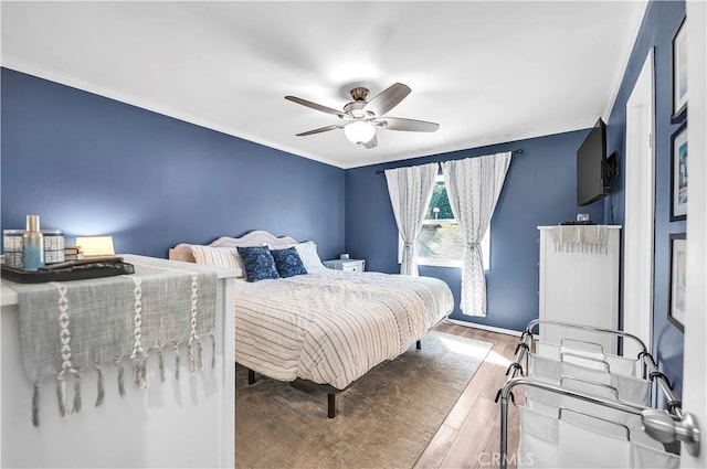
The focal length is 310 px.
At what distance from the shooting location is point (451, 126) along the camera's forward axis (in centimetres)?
351

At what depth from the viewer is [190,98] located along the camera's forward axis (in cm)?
289

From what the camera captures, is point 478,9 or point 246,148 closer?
point 478,9

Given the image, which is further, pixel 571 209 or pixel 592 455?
pixel 571 209

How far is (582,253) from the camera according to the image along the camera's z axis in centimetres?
256

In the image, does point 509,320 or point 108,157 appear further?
point 509,320

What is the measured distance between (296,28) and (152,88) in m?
1.65

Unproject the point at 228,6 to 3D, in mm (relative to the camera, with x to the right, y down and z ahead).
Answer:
(-696, -1270, 1701)

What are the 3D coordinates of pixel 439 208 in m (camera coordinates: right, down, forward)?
(1.29, -0.40, 4.60)

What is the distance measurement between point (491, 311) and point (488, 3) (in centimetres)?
348

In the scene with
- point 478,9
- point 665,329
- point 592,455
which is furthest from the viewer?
point 478,9

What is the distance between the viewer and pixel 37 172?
241 centimetres

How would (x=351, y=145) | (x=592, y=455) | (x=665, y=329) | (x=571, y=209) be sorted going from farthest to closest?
(x=351, y=145)
(x=571, y=209)
(x=665, y=329)
(x=592, y=455)

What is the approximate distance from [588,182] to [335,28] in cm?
233

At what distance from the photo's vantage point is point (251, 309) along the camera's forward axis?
228cm

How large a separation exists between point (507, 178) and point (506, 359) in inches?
86.1

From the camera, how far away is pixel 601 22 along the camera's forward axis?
1.80 meters

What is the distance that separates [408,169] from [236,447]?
156 inches

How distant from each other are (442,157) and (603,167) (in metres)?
2.38

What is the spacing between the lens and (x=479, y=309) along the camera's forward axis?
4027 millimetres

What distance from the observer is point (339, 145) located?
4.33 m

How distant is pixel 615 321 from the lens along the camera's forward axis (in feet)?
7.86

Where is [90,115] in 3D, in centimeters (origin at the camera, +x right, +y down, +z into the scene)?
(-231, -105, 269)
